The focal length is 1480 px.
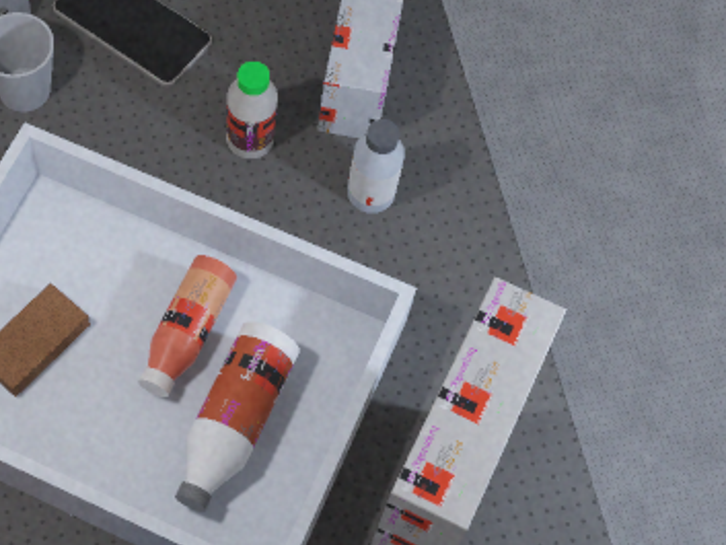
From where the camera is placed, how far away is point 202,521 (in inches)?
51.36

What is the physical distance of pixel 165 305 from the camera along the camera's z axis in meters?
1.387

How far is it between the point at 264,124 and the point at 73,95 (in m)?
0.213

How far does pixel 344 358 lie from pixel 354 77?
268 mm

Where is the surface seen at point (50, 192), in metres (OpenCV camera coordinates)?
(-0.305, -0.078, 1.425)

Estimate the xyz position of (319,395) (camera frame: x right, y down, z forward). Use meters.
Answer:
(-0.040, 0.113, 1.364)

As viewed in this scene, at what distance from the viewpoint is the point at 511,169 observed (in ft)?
7.417

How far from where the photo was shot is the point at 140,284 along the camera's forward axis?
1393mm

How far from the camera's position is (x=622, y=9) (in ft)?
7.890

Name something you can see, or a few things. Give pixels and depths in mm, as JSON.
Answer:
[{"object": "phone", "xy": [132, 25], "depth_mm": 1509}, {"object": "box", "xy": [457, 449], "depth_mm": 1039}, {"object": "cup", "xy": [17, 52], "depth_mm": 1458}]

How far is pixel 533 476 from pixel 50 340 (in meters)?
0.454

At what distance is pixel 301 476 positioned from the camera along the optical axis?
1331mm

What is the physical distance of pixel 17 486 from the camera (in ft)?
4.243

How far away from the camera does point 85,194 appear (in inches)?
56.22
